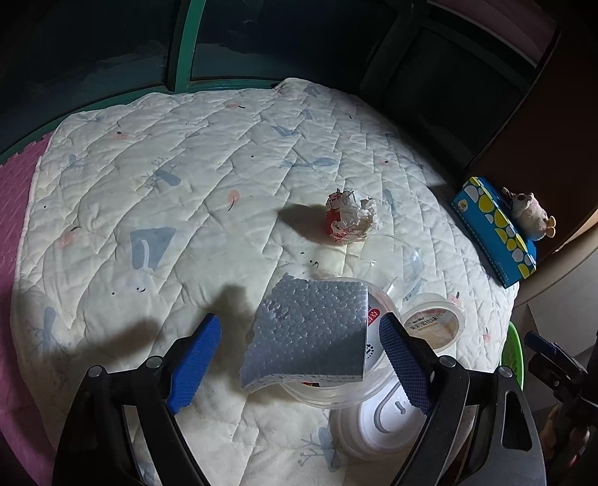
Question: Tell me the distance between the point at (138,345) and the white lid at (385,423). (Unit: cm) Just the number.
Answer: 19.3

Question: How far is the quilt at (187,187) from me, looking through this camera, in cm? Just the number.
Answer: 21.5

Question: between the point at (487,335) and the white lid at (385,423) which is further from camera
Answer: point at (487,335)

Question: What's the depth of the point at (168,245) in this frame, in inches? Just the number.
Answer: 6.9

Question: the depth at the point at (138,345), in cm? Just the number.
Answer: 12.6

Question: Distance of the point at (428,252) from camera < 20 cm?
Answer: No.

